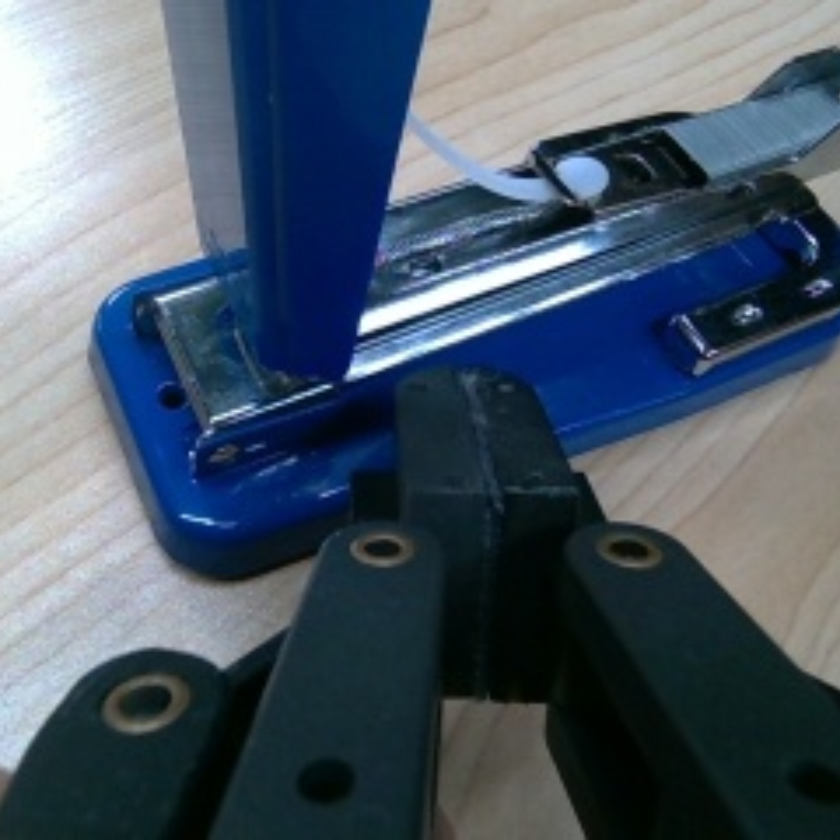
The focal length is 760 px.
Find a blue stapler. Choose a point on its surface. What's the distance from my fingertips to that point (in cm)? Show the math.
Where the fingertips would meet: pixel (449, 434), depth ≈ 11.2 cm
Blue stapler: pixel (645, 292), depth ≈ 12.2 cm
Ahead = object depth - fingertip depth = 12.2 - 11.2 = 1.0 cm
Right of the fingertips ≈ 3.2 cm
Down from the fingertips ≈ -2.3 cm
Straight-line distance = sqrt(ahead^2 + right^2 + down^2) = sqrt(1.0^2 + 3.2^2 + (-2.3)^2) = 4.1 cm
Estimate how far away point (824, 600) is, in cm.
11.7
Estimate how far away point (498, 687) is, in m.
0.07
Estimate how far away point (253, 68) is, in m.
0.06
